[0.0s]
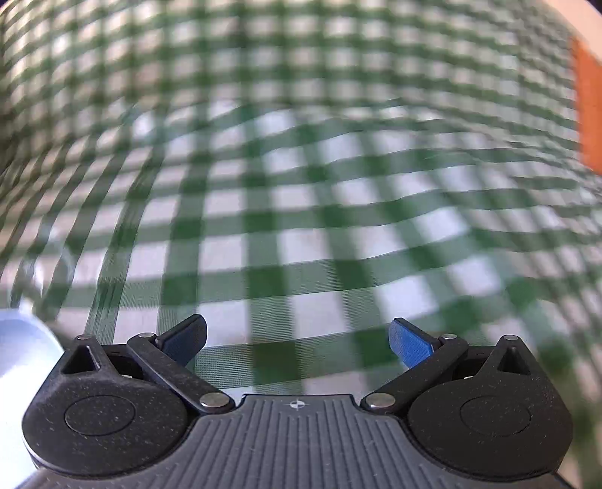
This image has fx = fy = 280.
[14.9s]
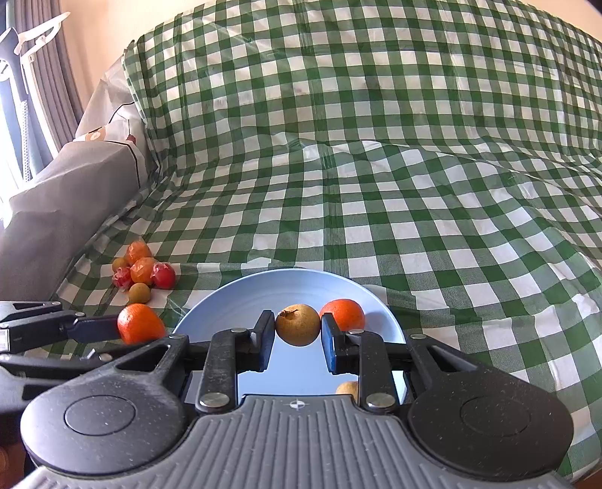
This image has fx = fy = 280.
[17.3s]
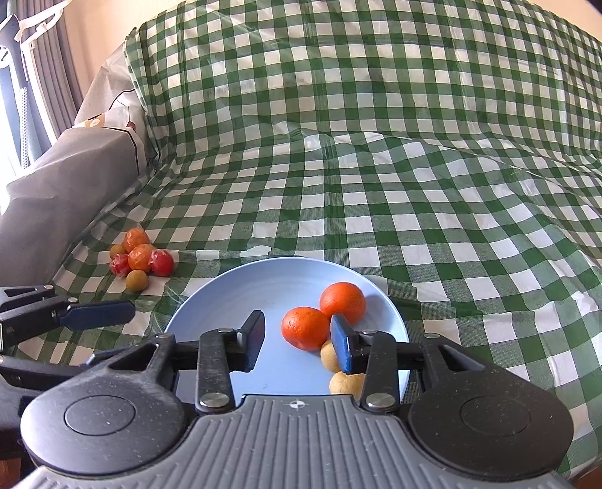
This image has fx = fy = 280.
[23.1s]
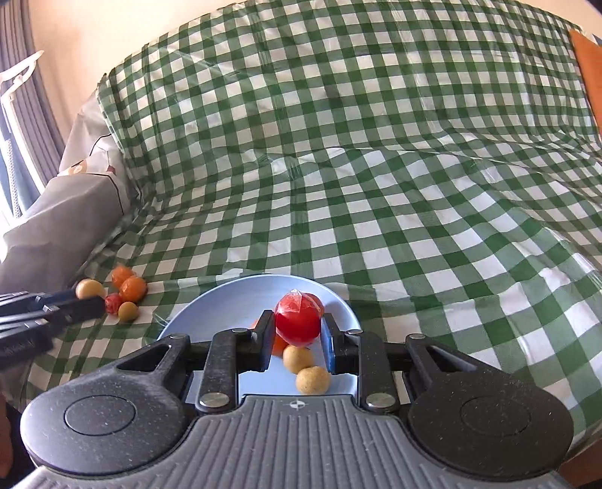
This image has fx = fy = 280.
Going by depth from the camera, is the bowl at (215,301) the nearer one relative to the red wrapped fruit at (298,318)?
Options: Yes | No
No

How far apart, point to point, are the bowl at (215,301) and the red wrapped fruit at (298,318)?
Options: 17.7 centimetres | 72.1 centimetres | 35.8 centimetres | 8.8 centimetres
17.7 centimetres

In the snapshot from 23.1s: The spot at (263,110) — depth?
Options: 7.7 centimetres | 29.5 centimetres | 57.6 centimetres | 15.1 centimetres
57.6 centimetres

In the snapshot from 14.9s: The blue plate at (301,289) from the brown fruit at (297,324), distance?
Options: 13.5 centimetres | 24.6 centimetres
13.5 centimetres

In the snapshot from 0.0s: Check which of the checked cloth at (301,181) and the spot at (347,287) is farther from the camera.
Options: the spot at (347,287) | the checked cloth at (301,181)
the checked cloth at (301,181)

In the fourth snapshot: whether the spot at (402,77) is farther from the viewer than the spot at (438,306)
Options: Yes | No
Yes

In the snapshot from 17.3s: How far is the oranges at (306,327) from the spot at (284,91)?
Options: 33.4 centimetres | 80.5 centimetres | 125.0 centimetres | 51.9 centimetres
51.9 centimetres

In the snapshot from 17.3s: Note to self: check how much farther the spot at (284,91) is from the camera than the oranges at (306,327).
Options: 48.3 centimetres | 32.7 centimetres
32.7 centimetres

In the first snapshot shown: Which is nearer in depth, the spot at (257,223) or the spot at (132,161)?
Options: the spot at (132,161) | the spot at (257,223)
the spot at (257,223)

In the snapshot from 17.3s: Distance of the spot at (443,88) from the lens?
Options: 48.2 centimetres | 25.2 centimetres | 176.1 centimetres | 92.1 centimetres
48.2 centimetres

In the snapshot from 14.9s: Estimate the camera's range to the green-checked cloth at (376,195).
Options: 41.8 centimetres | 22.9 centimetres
41.8 centimetres

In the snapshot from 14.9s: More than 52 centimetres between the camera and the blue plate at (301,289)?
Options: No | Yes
No

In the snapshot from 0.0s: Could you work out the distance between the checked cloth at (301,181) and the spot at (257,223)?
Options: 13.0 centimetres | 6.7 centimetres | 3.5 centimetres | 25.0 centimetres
6.7 centimetres

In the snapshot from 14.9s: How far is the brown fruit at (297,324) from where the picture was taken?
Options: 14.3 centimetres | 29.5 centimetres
14.3 centimetres

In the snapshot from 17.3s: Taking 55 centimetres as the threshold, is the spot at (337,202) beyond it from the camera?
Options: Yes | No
No

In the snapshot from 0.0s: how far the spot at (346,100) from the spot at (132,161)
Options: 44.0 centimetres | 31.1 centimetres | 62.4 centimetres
31.1 centimetres

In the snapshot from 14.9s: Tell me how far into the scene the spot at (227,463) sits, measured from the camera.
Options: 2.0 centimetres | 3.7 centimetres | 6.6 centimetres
3.7 centimetres

